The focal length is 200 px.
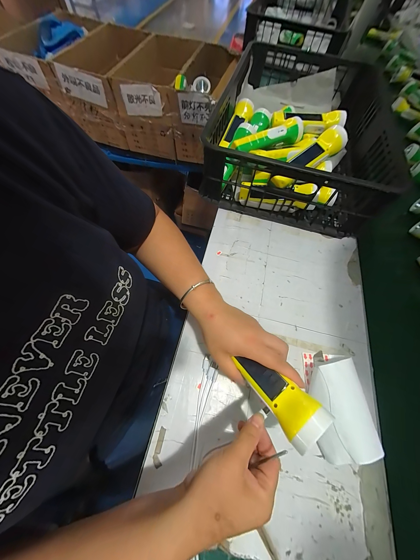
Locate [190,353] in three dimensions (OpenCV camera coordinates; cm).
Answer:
(-3.2, 12.3, 33.2)

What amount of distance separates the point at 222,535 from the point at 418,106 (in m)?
1.200

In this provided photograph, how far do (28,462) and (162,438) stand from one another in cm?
17.3

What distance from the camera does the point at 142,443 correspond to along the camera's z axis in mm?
318

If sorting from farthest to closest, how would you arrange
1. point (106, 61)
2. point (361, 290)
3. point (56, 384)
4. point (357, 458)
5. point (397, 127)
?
point (106, 61) → point (397, 127) → point (361, 290) → point (357, 458) → point (56, 384)

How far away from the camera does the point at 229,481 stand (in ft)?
0.594

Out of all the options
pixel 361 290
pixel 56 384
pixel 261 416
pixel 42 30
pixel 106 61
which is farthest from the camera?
pixel 106 61

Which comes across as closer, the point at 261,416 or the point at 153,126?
the point at 261,416

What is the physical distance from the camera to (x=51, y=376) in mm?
168

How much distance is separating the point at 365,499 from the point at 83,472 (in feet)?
1.209

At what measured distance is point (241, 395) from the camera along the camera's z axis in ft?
1.017

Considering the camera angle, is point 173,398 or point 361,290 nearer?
point 173,398

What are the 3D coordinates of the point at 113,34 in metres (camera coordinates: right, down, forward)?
(-0.419, -1.067, 0.856)

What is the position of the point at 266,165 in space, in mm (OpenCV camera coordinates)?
(103, -208, 359)

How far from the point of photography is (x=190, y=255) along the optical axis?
1.050 feet

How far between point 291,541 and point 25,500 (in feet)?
0.987

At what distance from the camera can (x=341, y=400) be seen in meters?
0.278

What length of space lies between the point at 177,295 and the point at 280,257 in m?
0.250

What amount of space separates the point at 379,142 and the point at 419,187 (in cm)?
21.5

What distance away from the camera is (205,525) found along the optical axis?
0.543 feet

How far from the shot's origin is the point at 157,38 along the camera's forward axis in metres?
0.823

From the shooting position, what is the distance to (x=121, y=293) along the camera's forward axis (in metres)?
0.217
